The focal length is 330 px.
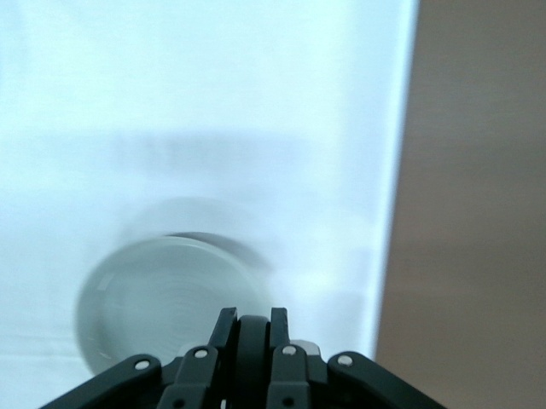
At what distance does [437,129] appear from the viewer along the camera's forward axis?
0.856 feet

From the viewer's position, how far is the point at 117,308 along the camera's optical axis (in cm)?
29.9

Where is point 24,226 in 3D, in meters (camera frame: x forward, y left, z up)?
(0.292, 0.224, -0.018)

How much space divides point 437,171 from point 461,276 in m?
0.098

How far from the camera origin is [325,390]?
10.6 centimetres

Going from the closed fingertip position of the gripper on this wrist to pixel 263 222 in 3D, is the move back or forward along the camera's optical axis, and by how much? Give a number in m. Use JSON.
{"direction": "forward", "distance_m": 0.119}

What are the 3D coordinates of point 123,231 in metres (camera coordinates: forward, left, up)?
(0.289, 0.133, -0.022)

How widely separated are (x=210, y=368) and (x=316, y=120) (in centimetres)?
20.4

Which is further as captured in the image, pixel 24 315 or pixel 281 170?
pixel 24 315

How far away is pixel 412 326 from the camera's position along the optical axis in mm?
301

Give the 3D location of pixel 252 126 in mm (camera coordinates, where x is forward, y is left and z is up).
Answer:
(265, 18, 64)

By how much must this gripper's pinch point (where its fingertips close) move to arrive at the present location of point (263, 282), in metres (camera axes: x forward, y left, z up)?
(0.132, 0.000, -0.009)

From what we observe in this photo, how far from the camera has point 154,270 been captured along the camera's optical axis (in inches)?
11.41

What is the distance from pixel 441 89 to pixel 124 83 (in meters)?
0.250

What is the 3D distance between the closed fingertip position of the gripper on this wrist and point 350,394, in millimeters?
72

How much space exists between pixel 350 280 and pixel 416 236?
69 mm

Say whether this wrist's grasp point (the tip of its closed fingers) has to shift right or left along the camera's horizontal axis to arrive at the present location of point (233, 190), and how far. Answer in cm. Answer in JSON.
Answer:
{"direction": "left", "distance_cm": 2.4}

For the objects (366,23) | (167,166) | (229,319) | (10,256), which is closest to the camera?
(229,319)

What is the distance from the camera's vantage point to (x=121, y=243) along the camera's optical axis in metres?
0.291

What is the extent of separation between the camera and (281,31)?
24.9cm

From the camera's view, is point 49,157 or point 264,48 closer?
point 264,48

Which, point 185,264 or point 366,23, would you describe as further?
point 185,264

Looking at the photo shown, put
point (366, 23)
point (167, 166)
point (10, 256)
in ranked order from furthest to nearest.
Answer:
point (10, 256), point (167, 166), point (366, 23)

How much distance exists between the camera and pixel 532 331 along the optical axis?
0.976 feet

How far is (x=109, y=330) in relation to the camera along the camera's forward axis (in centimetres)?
30.5

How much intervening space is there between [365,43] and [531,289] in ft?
0.837

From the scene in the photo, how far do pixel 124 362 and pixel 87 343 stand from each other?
0.244m
